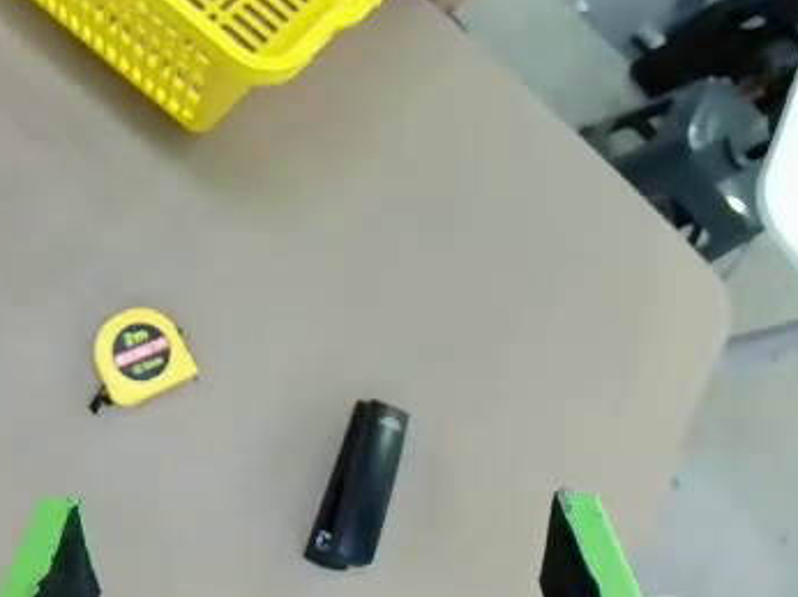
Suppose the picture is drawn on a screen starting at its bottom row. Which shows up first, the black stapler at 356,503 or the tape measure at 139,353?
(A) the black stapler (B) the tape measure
A
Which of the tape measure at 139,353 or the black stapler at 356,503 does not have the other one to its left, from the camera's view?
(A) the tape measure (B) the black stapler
A
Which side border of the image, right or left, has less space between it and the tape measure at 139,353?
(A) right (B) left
B
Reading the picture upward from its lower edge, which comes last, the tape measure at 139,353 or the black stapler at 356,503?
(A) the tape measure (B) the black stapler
A
